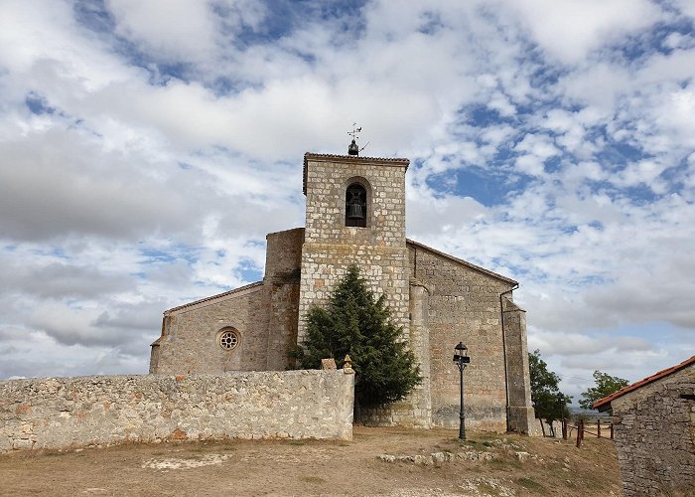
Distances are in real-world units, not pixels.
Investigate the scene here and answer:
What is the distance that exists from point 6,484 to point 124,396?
3.56m

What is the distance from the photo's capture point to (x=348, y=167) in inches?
851

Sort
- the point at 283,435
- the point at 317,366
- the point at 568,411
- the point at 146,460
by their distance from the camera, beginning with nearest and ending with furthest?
the point at 146,460
the point at 283,435
the point at 317,366
the point at 568,411

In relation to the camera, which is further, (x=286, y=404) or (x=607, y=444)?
(x=607, y=444)

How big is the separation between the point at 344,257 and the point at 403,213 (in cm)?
316

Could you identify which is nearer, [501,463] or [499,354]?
[501,463]

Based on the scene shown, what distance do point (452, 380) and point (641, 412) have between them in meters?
10.9

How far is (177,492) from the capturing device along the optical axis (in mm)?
8641

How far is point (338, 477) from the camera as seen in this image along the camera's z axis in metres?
10.1

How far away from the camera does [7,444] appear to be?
11.5m

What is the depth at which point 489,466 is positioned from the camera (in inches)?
504

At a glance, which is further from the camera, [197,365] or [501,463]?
[197,365]

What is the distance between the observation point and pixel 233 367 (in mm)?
21156

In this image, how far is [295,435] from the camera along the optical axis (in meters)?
12.7

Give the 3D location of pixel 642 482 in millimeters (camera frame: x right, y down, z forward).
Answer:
(6022, 4767, 10688)

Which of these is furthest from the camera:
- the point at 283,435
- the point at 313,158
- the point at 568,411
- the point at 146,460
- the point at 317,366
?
the point at 568,411

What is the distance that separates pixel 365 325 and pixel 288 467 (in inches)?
344

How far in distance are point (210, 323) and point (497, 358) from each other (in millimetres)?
11919

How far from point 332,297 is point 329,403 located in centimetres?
694

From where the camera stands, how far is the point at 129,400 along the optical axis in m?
12.2

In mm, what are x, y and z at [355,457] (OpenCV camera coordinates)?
(186, 4597, 11531)

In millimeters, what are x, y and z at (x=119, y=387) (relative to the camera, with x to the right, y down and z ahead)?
(-5338, 3245, 12281)

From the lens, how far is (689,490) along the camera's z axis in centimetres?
984
